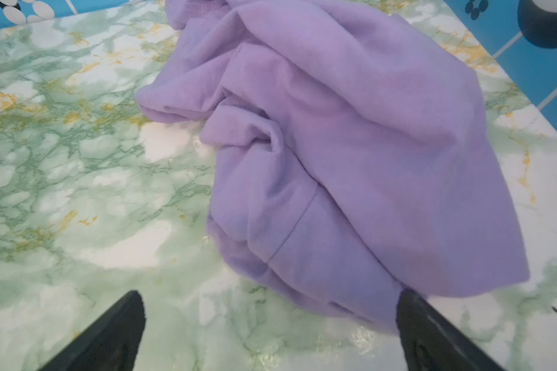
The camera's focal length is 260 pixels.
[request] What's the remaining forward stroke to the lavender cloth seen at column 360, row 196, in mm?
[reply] 47 mm from the fingertips.
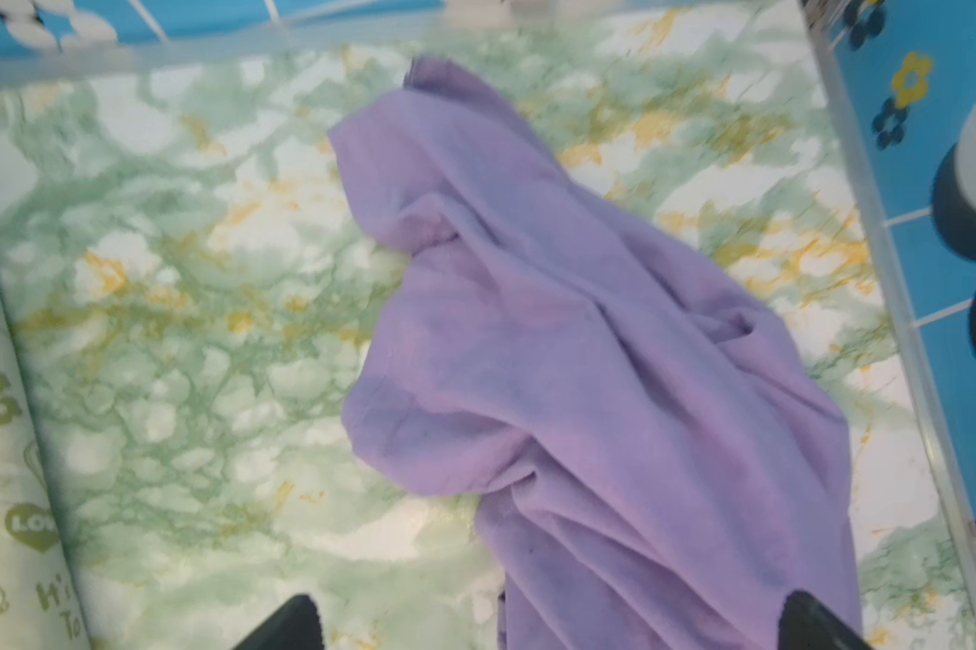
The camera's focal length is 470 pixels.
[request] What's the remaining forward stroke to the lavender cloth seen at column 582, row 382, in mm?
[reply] 124 mm from the fingertips.
